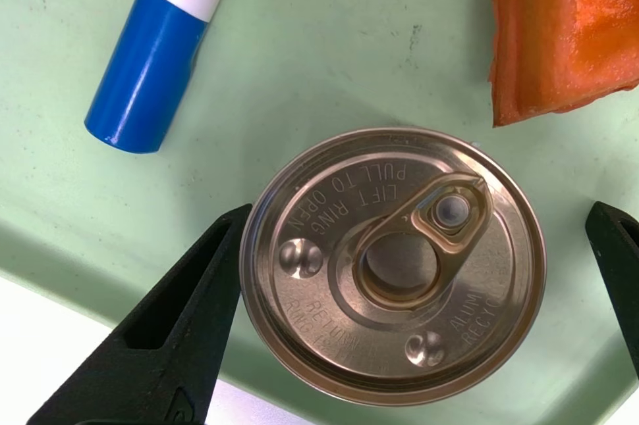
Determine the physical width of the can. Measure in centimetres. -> 6.6 cm.
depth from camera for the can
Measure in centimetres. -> 9.1 cm.
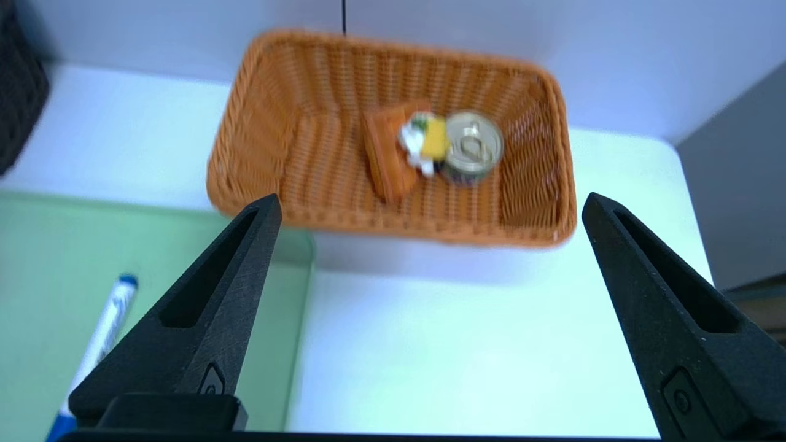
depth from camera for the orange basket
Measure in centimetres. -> 36.2 cm.
